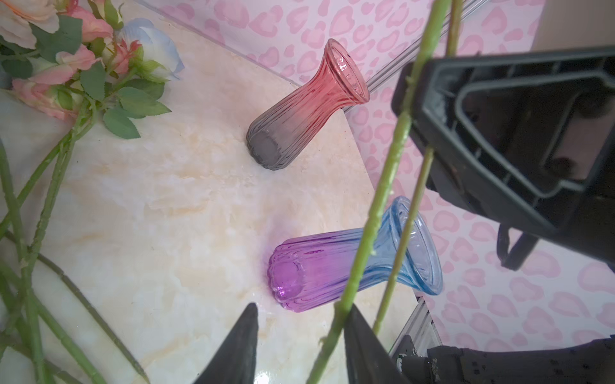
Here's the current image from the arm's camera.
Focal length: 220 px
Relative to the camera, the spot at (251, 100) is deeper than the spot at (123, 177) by 9 inches.
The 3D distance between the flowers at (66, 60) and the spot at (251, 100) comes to 12 inches.
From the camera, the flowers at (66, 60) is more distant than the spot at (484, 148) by 5 inches.
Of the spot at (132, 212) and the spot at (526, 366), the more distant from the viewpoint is the spot at (526, 366).
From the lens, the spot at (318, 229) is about 19 inches away.
